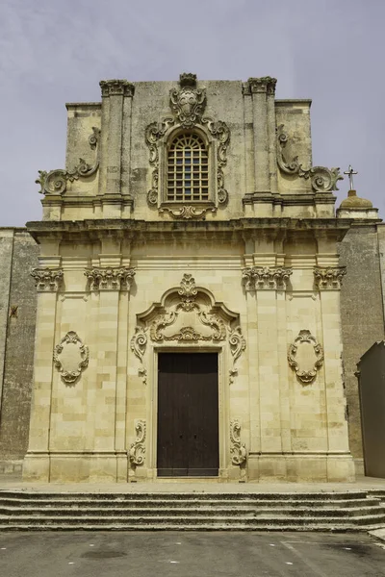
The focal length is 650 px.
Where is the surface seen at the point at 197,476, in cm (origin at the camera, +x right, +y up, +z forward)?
(14, -500, 1730)

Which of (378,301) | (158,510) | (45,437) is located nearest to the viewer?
(158,510)

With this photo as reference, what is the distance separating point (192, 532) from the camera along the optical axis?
39.7ft

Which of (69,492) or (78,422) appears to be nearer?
(69,492)

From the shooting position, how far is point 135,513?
12.8 meters

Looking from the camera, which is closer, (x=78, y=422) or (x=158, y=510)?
(x=158, y=510)

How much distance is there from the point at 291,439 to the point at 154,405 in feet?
12.3

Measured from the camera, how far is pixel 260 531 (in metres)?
12.2

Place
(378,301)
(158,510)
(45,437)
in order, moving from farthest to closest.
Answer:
1. (378,301)
2. (45,437)
3. (158,510)

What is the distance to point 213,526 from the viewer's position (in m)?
12.3

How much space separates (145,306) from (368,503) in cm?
789

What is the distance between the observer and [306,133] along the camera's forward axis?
19.5 m

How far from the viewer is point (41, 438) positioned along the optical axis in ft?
56.4

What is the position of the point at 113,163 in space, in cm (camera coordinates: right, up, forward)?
(-231, 365, 1892)

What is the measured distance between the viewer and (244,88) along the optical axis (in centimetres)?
1956

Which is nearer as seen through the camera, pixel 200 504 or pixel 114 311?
pixel 200 504

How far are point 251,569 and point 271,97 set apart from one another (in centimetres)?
1434

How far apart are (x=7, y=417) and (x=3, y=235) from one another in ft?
24.3

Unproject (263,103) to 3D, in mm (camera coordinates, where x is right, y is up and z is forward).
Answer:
(2098, 5495, 19297)

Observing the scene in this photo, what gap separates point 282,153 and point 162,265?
4958mm

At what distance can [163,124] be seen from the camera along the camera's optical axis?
19453 mm

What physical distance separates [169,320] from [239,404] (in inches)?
117

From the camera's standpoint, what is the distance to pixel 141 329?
18.1 m
